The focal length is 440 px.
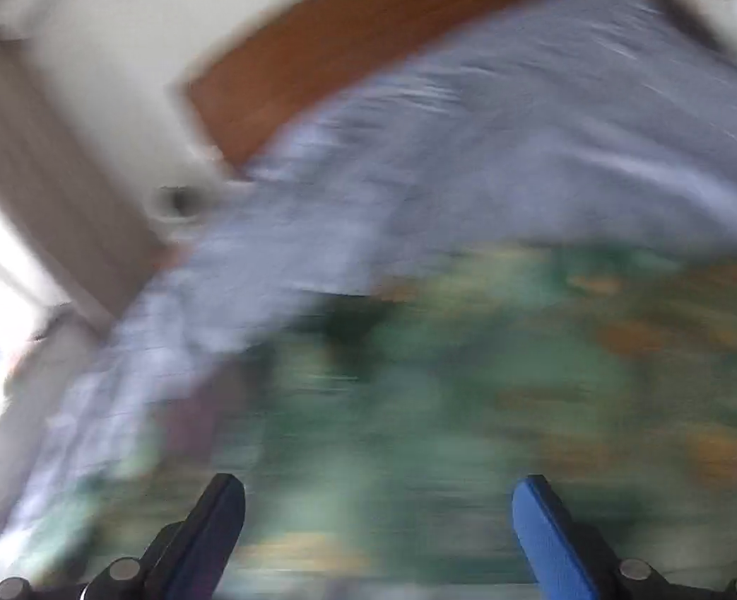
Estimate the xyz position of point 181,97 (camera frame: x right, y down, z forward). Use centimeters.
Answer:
(-82.0, -93.4, 168.3)

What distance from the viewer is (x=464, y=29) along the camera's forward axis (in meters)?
1.216

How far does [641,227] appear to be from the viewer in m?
0.306

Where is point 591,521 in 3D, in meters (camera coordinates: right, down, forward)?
(0.081, 0.077, 0.127)

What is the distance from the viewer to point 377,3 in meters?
1.259

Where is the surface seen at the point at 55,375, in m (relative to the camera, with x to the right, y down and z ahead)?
(-1.655, 0.320, 1.847)

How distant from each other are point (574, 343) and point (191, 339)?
51.4 cm

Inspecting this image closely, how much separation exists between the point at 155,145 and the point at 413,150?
172.4 centimetres

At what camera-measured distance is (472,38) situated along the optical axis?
3.782 ft

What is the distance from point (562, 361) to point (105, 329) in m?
2.426

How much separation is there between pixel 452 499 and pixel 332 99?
4.978ft

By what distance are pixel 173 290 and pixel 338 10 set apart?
114.5 cm

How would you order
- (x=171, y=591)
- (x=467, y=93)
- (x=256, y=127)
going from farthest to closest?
(x=256, y=127)
(x=467, y=93)
(x=171, y=591)

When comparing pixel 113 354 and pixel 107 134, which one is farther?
pixel 107 134

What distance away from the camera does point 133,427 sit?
0.457m

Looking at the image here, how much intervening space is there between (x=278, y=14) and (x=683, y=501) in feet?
5.787

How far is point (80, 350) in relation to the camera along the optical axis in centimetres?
200.3

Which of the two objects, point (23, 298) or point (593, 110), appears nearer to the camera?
point (593, 110)

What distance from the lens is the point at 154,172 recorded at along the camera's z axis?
2.076 metres

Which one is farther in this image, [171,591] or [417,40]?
[417,40]

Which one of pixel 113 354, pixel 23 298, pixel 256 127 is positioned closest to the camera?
pixel 113 354

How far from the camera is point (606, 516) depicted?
125mm

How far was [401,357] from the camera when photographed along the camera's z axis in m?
0.262
